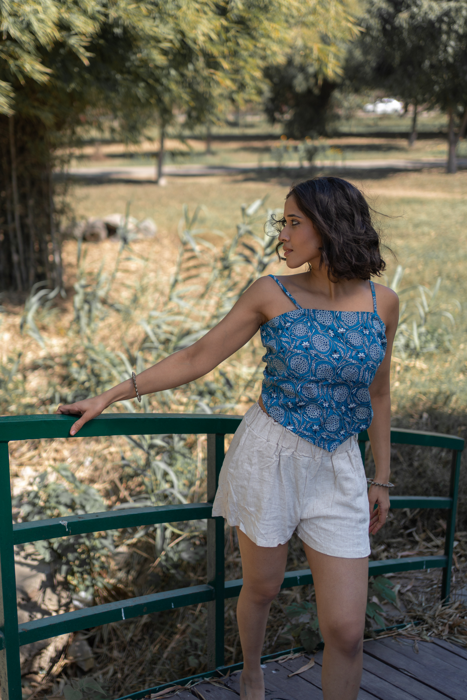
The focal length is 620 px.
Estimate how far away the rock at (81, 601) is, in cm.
315.6
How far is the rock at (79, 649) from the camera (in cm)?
306.6
